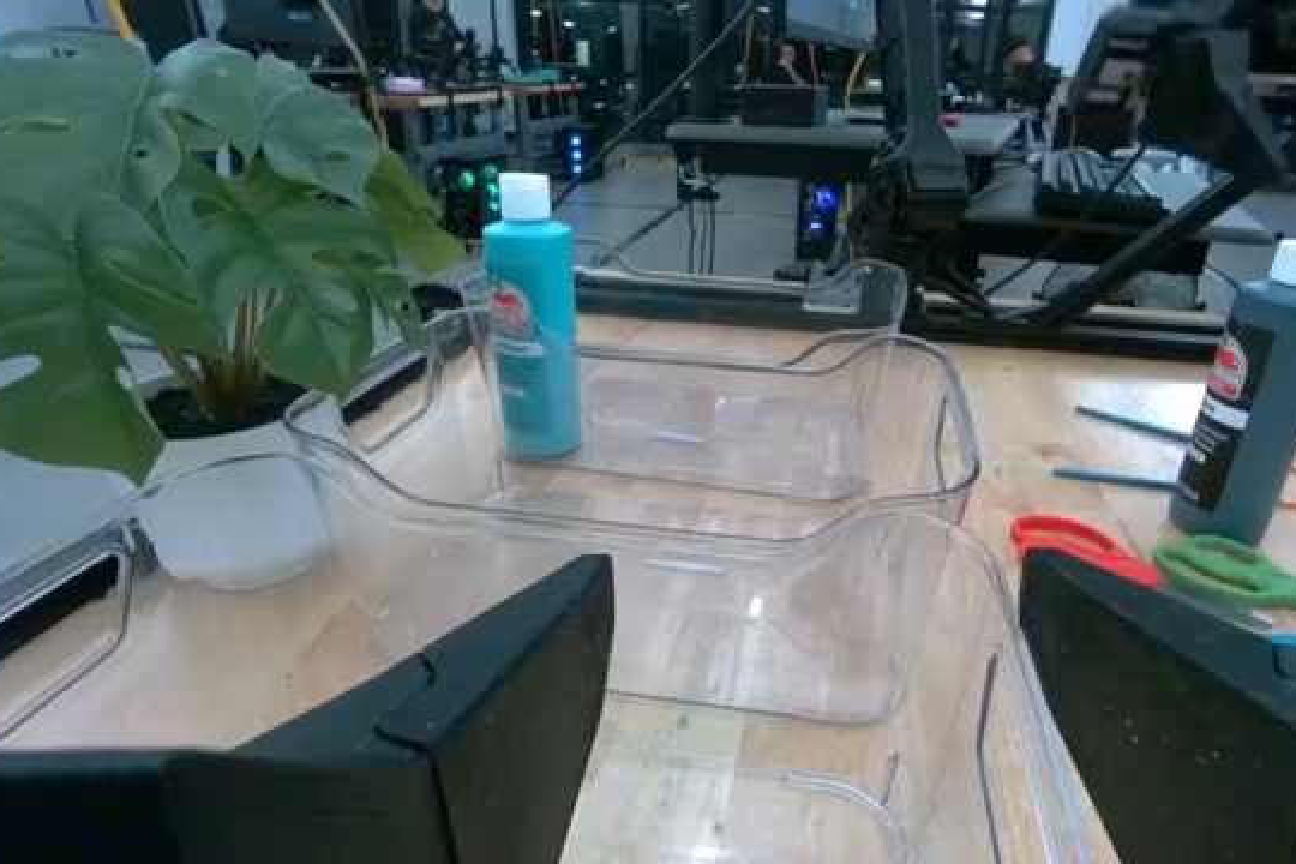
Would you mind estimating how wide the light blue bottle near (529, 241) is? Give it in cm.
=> 4.6 centimeters.
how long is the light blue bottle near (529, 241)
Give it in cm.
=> 16.5 centimeters.
